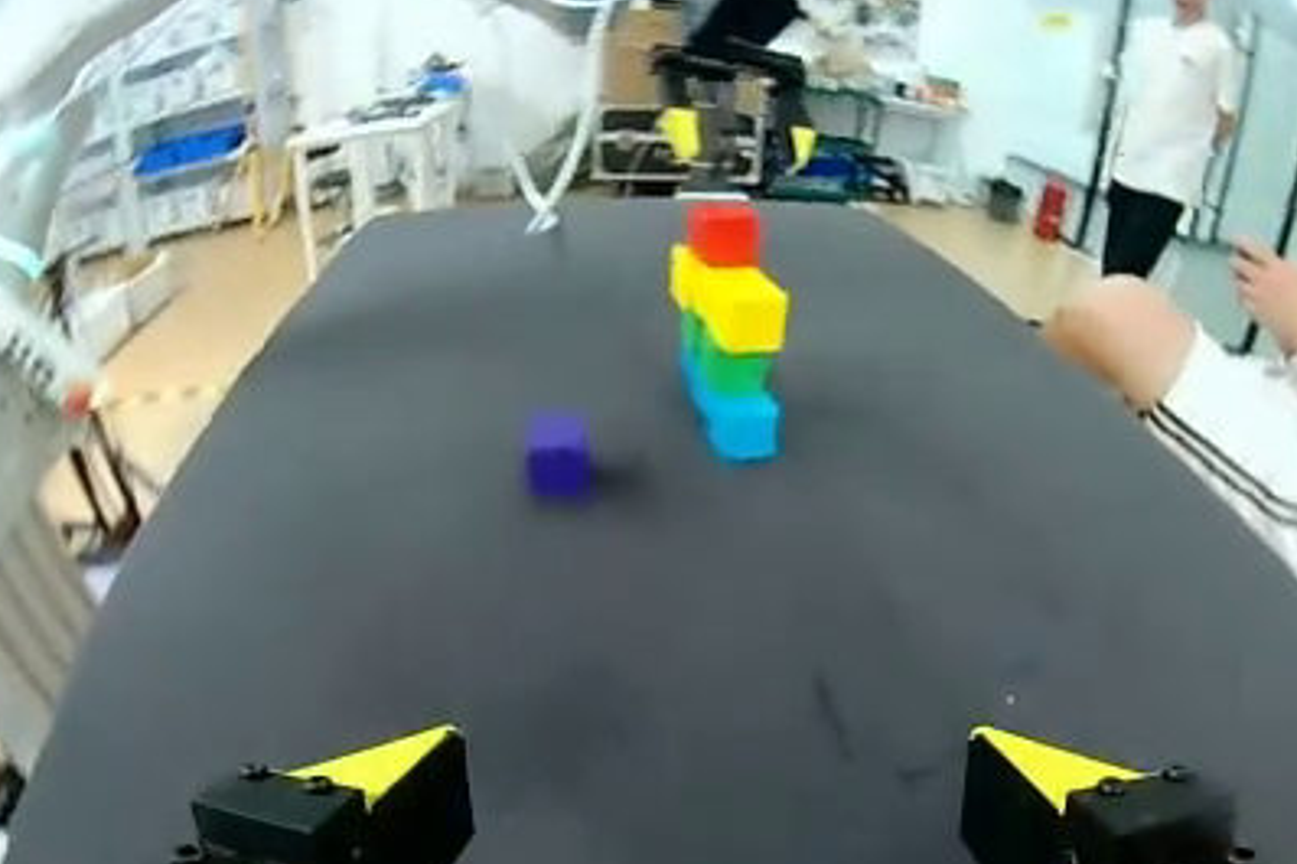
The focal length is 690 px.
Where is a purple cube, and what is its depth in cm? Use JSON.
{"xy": [558, 448], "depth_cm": 31.8}
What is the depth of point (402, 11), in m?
3.065
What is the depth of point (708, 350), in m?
0.373
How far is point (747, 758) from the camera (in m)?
0.228
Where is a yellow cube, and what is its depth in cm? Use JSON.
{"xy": [738, 301], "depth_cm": 33.3}
